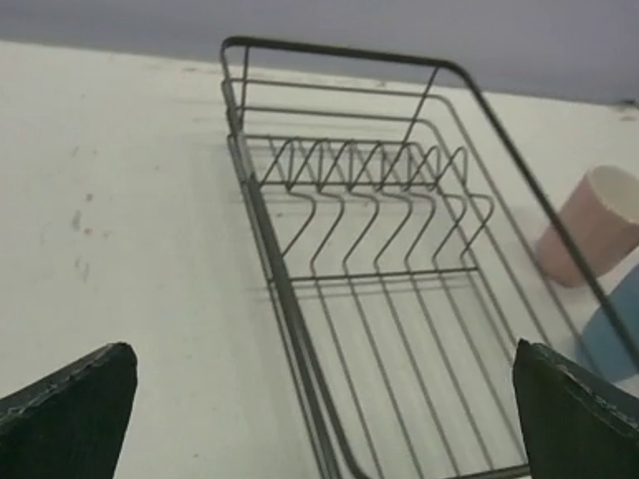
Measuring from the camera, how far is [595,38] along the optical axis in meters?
0.90

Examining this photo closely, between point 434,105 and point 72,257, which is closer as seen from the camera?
point 72,257

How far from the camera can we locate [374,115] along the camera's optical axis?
75.2 cm

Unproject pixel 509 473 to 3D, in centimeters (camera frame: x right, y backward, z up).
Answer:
(12.3, -40.3, -15.2)

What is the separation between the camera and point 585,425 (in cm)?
10.2

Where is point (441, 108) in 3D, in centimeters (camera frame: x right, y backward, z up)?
(15.1, -80.3, 16.1)

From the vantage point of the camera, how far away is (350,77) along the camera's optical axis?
0.79 metres

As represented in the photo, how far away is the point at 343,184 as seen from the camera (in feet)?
2.13

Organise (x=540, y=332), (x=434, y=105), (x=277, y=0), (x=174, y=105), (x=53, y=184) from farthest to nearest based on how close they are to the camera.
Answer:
(x=434, y=105) > (x=277, y=0) > (x=174, y=105) > (x=540, y=332) > (x=53, y=184)

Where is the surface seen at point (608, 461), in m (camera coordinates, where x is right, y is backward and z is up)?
(0.043, -0.090, -0.033)

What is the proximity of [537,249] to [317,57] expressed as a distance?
350 mm

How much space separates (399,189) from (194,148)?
0.21m

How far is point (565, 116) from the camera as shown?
889mm

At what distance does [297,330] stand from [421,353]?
5.23 inches

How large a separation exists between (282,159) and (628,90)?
64.5 cm

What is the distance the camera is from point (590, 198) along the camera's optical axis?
1.936 ft

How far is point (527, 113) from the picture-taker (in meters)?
0.86

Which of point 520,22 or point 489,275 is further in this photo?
point 520,22

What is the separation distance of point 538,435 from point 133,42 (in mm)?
704

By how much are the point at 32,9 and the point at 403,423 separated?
549mm

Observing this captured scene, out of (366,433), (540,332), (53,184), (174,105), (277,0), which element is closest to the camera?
(366,433)

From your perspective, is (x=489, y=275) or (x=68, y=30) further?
(x=68, y=30)

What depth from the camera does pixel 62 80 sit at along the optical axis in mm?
639
